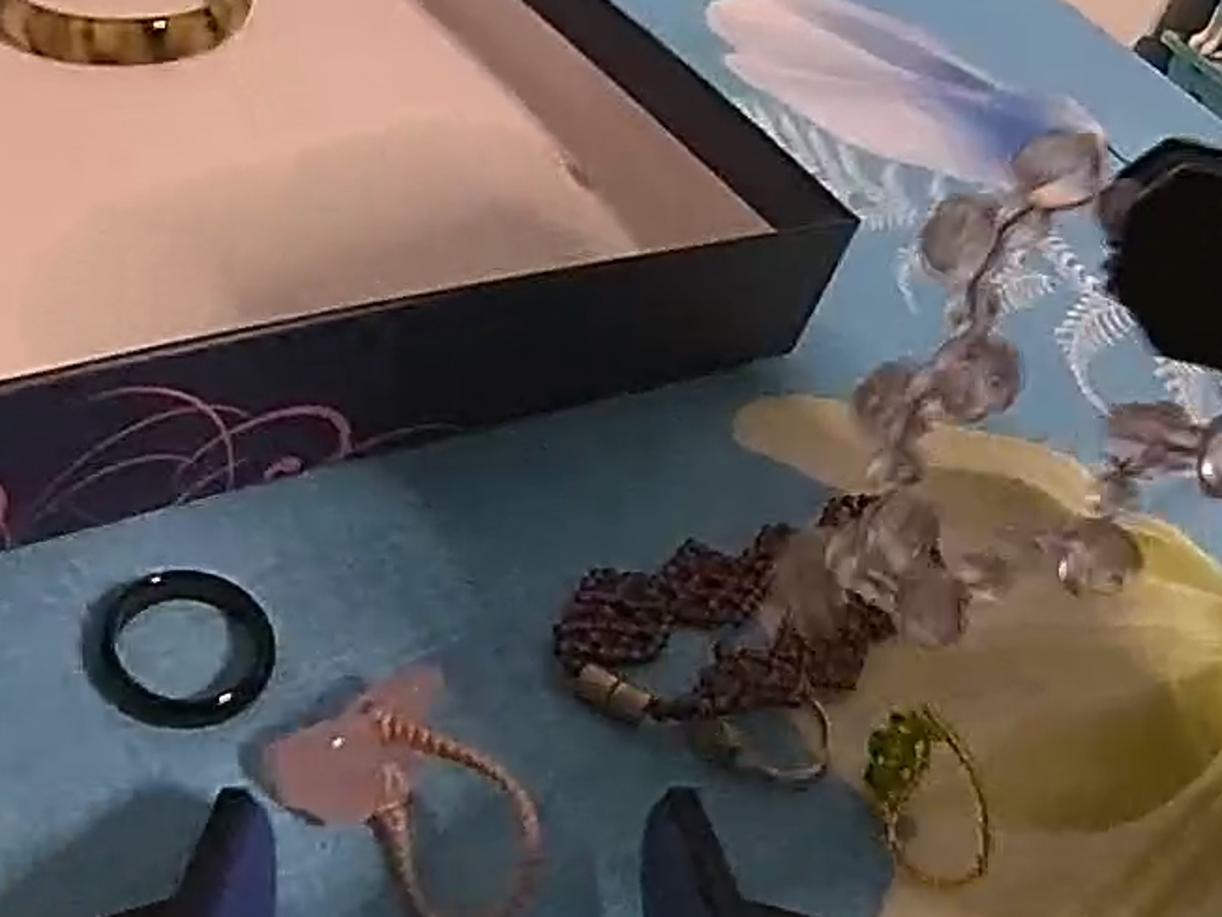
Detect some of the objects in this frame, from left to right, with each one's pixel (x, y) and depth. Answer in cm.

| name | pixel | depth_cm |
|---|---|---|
| black ring | [252, 668] | 14.2 |
| brown woven bracelet | [613, 621] | 15.8 |

